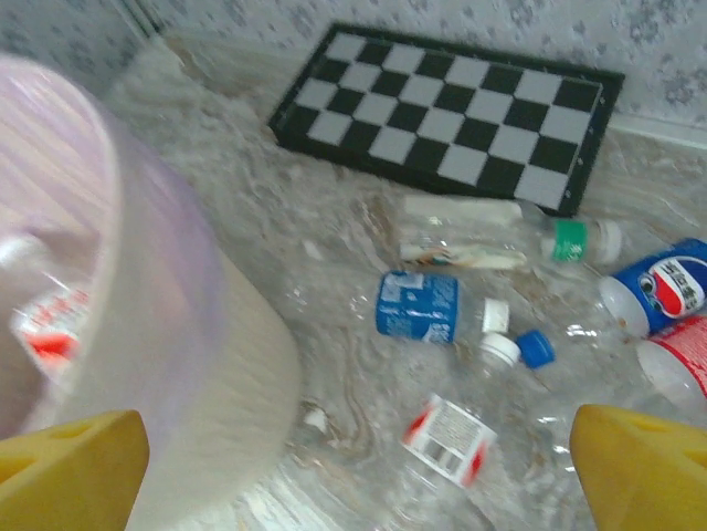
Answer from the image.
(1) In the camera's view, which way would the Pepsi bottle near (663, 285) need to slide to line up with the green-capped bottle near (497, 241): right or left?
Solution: left
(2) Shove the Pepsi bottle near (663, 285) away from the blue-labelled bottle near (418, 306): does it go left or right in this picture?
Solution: right
